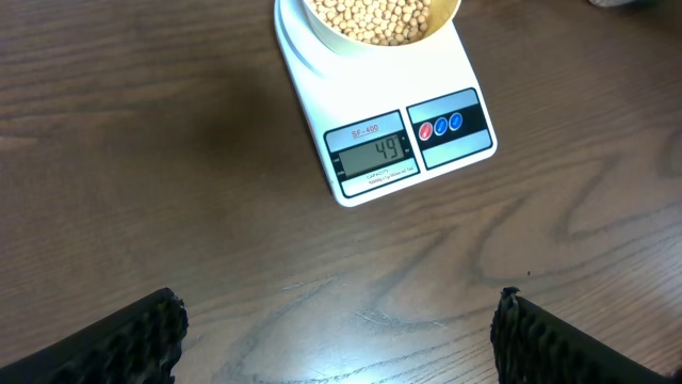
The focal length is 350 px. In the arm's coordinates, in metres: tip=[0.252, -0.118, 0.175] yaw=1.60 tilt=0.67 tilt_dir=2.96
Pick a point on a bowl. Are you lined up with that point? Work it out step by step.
Bowl: at (339, 43)
Spot straight below the gripper: (305, 280)
Offset right in the image ~ 0.015 m
Offset up in the image ~ 0.159 m
Image right, in the arm's axes = (cos(yaw), sin(yaw)) = (cos(1.60), sin(1.60)) = (-0.029, 1.000)
Image up, in the arm's axes = (-sin(yaw), cos(yaw)) = (-1.000, -0.029)
Move = offset right * image right + offset up * image up = 0.015 * (-0.029, 1.000) + 0.159 * (-1.000, -0.029) = (-0.159, 0.010) m
Target = tip + move = (0.252, -0.118) + (-0.159, 0.010) = (0.093, -0.108) m
Distance to move = sqrt((-0.159)**2 + 0.010**2) = 0.159 m
Lined up (within 0.02 m)? 0.159 >= 0.02, so no
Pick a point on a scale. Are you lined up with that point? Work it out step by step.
Scale: at (394, 105)
Spot straight below the gripper: (305, 280)
Offset right in the image ~ 0.067 m
Offset up in the image ~ 0.140 m
Image right, in the arm's axes = (cos(yaw), sin(yaw)) = (cos(1.60), sin(1.60)) = (-0.029, 1.000)
Image up, in the arm's axes = (-sin(yaw), cos(yaw)) = (-1.000, -0.029)
Move = offset right * image right + offset up * image up = 0.067 * (-0.029, 1.000) + 0.140 * (-1.000, -0.029) = (-0.142, 0.063) m
Target = tip + move = (0.252, -0.118) + (-0.142, 0.063) = (0.110, -0.055) m
Distance to move = sqrt((-0.142)**2 + 0.063**2) = 0.155 m
Lined up (within 0.02 m)? 0.155 >= 0.02, so no
